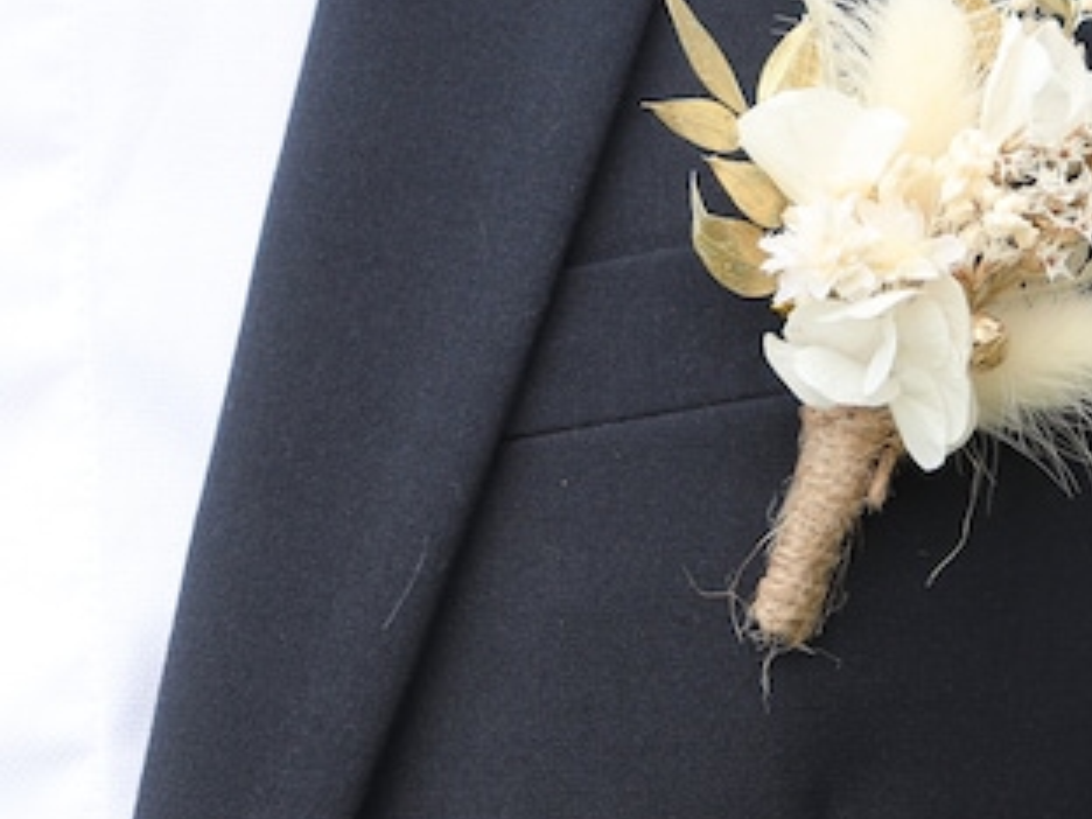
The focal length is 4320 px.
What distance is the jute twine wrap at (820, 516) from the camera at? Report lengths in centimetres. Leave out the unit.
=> 62.5
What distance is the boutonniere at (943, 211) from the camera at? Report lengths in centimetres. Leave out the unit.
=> 61.1
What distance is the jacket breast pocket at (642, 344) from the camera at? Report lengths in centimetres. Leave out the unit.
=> 63.1
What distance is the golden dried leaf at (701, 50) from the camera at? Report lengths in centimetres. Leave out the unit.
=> 61.5
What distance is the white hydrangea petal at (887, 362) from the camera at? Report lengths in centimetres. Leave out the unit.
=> 60.6
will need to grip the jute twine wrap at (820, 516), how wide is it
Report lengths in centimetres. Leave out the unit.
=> 1.0
